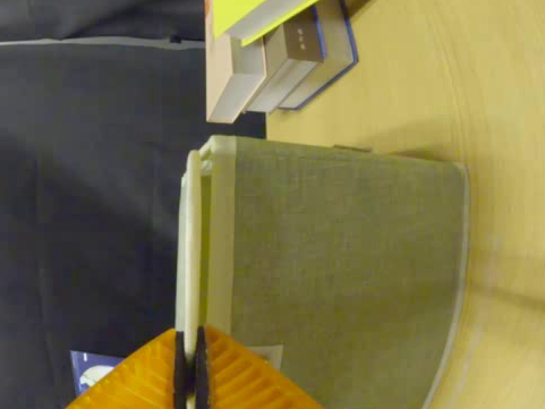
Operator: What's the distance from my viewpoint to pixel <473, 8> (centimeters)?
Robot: Measured from the camera, pixel <473, 8> is 20.2 centimetres away.
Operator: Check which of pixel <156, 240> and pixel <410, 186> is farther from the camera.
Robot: In terms of distance to the camera, between pixel <156, 240> and pixel <410, 186> the larger belongs to pixel <156, 240>.
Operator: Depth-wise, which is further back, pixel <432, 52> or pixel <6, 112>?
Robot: Looking at pixel <432, 52> and pixel <6, 112>, the one further back is pixel <6, 112>.
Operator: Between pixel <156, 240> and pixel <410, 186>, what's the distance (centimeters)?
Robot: The distance from pixel <156, 240> to pixel <410, 186> is 81.6 centimetres.
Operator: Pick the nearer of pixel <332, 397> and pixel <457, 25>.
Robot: Comparing pixel <332, 397> with pixel <457, 25>, the nearer to the camera is pixel <332, 397>.
